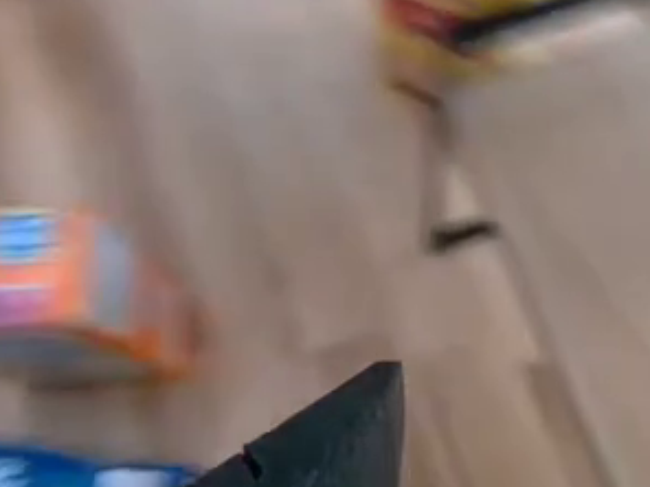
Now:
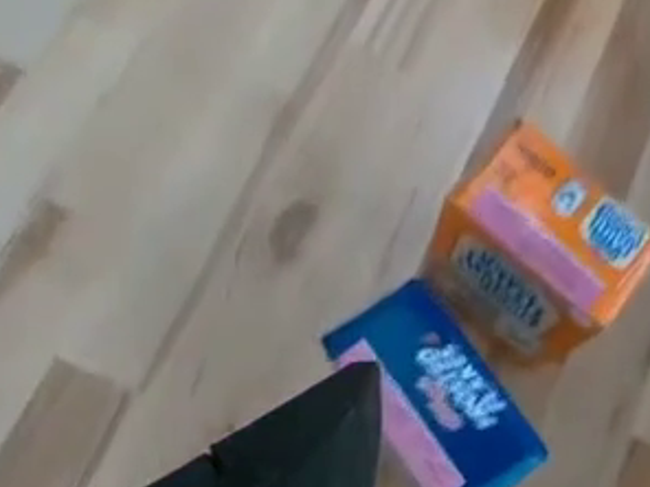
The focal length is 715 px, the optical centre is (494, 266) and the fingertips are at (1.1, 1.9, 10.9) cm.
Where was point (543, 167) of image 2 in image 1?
out of view
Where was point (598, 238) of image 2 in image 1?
out of view
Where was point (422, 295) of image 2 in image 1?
out of view
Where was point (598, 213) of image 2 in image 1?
out of view
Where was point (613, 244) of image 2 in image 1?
[20, 244]
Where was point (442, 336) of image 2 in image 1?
out of view
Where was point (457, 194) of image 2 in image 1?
out of view
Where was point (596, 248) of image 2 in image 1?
[1, 263]
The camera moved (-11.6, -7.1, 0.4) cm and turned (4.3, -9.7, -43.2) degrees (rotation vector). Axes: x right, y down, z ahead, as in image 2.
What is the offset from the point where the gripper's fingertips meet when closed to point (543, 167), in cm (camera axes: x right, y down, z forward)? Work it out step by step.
Match in image 1: out of view, so can't triangulate
Depth ≈ 25.4 cm
Right of the camera = (x − centre x) × depth ÷ focal length = (543 − 494) × 25.4 ÷ 715 = 1.7 cm
Down from the camera = (y − centre y) × depth ÷ focal length = (167 − 266) × 25.4 ÷ 715 = -3.5 cm
Offset = (right, down, depth) − fingertips = (1.7, -3.5, 25.4) − (1.1, 1.9, 10.9) = (0.6, -5.4, 14.5) cm
Would closing now pinch that exact spot? no
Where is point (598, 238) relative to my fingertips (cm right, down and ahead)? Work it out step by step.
Match in image 1: out of view, so can't triangulate
Depth ≈ 25.0 cm
Right of the camera = (x − centre x) × depth ÷ focal length = (598 − 494) × 25.0 ÷ 715 = 3.6 cm
Down from the camera = (y − centre y) × depth ÷ focal length = (238 − 266) × 25.0 ÷ 715 = -1.0 cm
Offset = (right, down, depth) − fingertips = (3.6, -1.0, 25.0) − (1.1, 1.9, 10.9) = (2.5, -2.9, 14.1) cm
Would closing now pinch that exact spot? no
